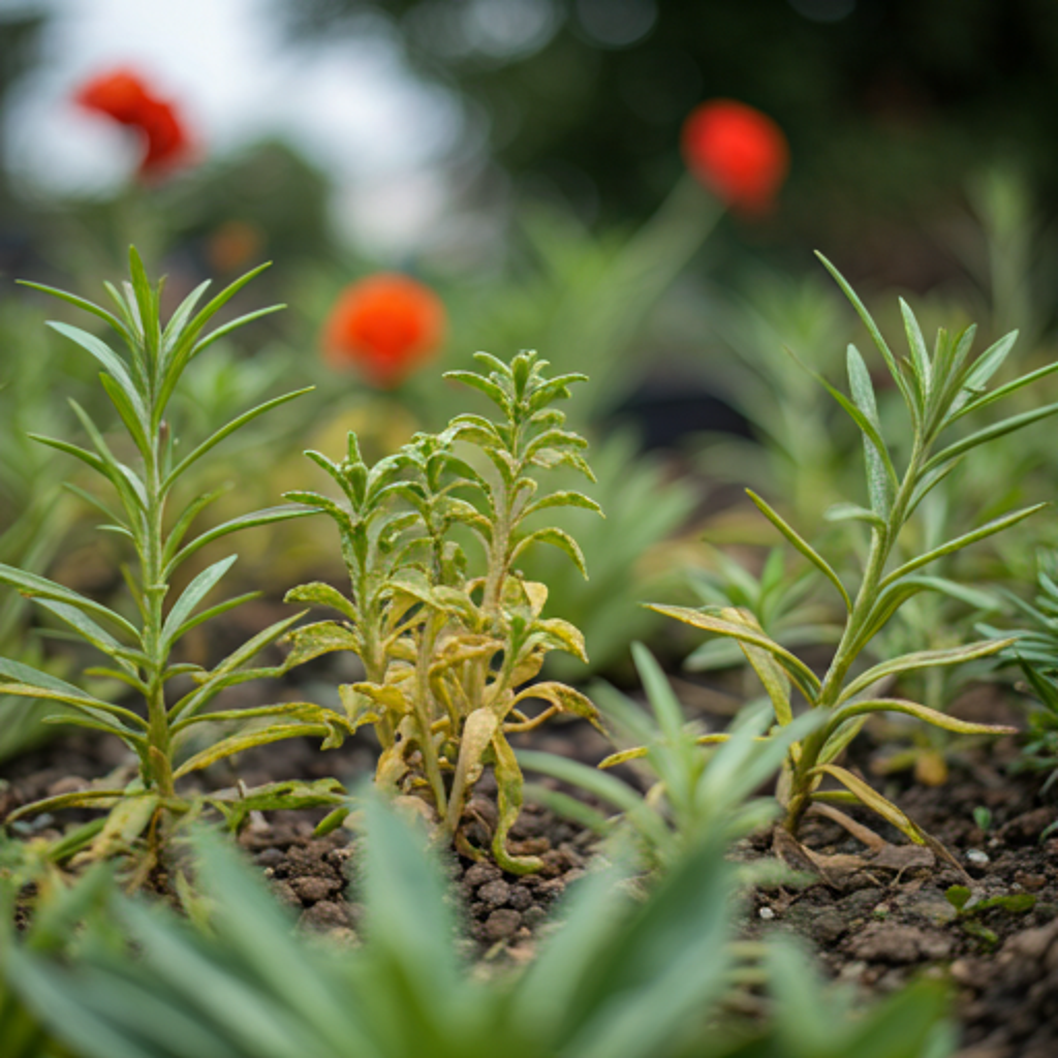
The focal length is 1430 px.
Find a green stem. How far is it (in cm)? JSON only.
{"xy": [854, 637], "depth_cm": 49.2}
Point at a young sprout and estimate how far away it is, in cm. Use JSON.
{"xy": [445, 610], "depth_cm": 46.5}
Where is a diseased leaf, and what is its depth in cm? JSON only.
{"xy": [751, 639], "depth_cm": 48.6}
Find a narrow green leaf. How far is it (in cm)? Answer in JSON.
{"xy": [918, 716], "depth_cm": 47.9}
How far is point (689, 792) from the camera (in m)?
0.410
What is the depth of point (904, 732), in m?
0.643
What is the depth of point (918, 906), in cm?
47.4
